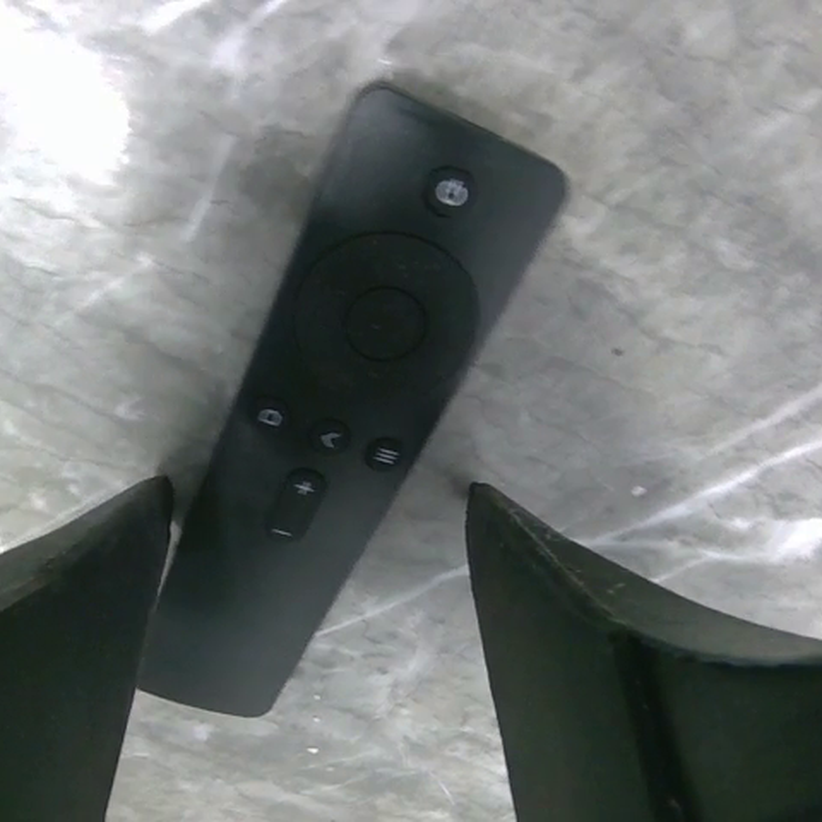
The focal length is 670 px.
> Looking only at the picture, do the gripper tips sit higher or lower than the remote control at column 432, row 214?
Lower.
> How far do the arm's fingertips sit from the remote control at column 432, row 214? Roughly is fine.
7 cm.
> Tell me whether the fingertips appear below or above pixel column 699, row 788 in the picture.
Above.
